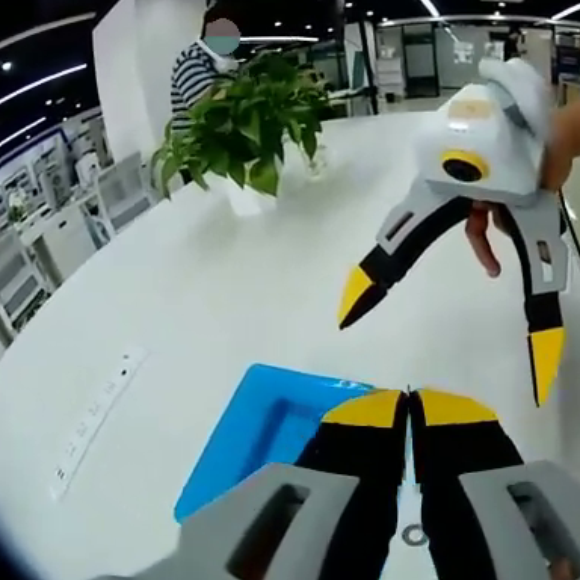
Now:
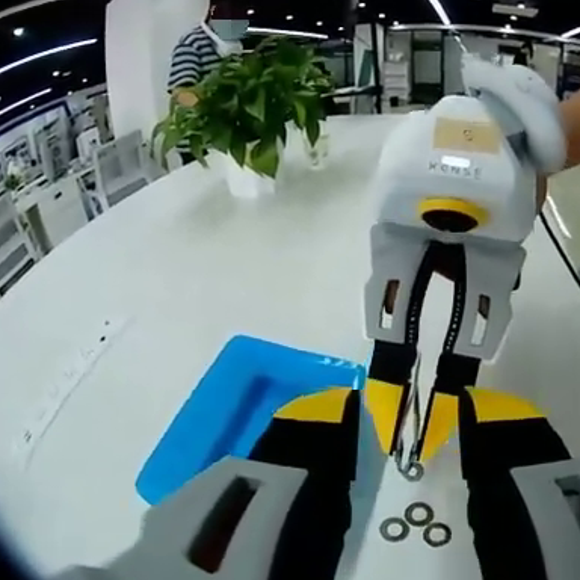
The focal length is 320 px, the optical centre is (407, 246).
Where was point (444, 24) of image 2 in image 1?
[433, 17]
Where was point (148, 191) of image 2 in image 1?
[152, 215]
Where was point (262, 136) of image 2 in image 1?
[259, 155]
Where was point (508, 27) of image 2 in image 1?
[497, 14]
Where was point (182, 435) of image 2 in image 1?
[212, 463]
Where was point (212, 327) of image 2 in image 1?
[229, 352]
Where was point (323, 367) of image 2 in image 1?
[338, 390]
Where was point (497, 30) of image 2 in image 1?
[487, 18]
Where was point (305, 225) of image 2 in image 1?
[311, 241]
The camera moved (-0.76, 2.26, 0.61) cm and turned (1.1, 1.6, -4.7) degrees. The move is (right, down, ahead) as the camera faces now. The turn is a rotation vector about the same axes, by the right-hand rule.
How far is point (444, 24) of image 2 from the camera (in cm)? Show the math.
In image 1: (433, 17)
Lens distortion: too large to triangulate
Depth ≈ 504.9 cm
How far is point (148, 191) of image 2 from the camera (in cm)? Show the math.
In image 1: (152, 215)
Lens distortion: too large to triangulate
Depth ≈ 75.4 cm
